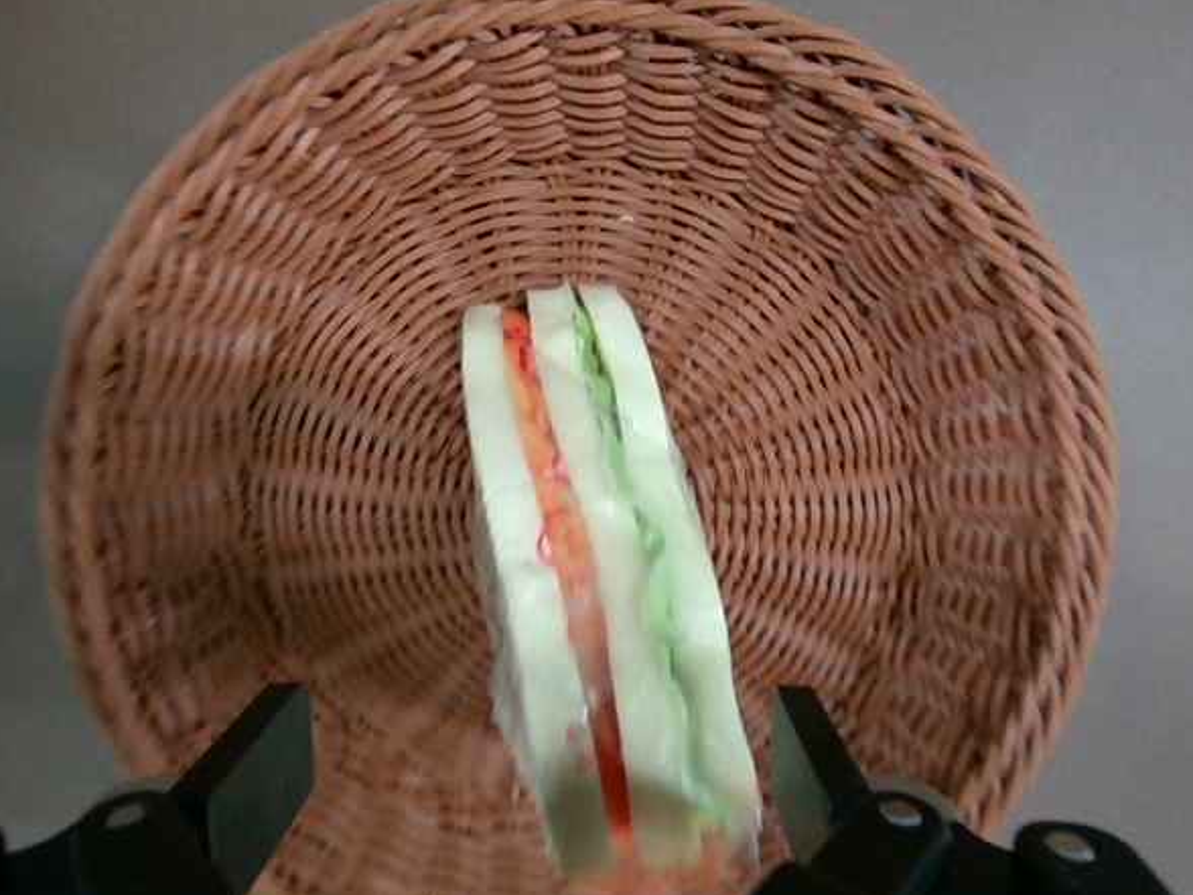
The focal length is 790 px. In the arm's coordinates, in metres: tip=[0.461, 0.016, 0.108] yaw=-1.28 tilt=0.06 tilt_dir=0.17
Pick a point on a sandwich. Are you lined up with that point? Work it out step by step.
Sandwich: pixel (595, 599)
Going straight down, the gripper lands at: (549, 684)
Offset right in the image ≈ 0.010 m
Offset up in the image ≈ 0.017 m
Image right, in the arm's axes = (cos(yaw), sin(yaw)) = (cos(-1.28), sin(-1.28)) = (0.287, -0.958)
Image up, in the arm's axes = (-sin(yaw), cos(yaw)) = (0.958, 0.287)
Move = offset right × image right + offset up × image up = 0.010 × (0.287, -0.958) + 0.017 × (0.958, 0.287) = (0.019, -0.005) m
Target = tip + move = (0.461, 0.016) + (0.019, -0.005) = (0.480, 0.011) m
Length of the move = √(0.019² + (-0.005)²) = 0.01965 m
Lined up (within 0.02 m)? 0.01965 < 0.02, so yes
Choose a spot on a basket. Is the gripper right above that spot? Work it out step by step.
Basket: pixel (926, 293)
Going straight down, the gripper lands at: (549, 684)
Offset right in the image ≈ 0.105 m
Offset up in the image ≈ 0.087 m
Image right, in the arm's axes = (cos(yaw), sin(yaw)) = (cos(-1.28), sin(-1.28)) = (0.287, -0.958)
Image up, in the arm's axes = (-sin(yaw), cos(yaw)) = (0.958, 0.287)
Move = offset right × image right + offset up × image up = 0.105 × (0.287, -0.958) + 0.087 × (0.958, 0.287) = (0.113, -0.076) m
Target = tip + move = (0.461, 0.016) + (0.113, -0.076) = (0.574, -0.060) m
Length of the move = √(0.113² + (-0.076)²) = 0.136 m
Lined up (within 0.02 m)? 0.136 ≥ 0.02, so no
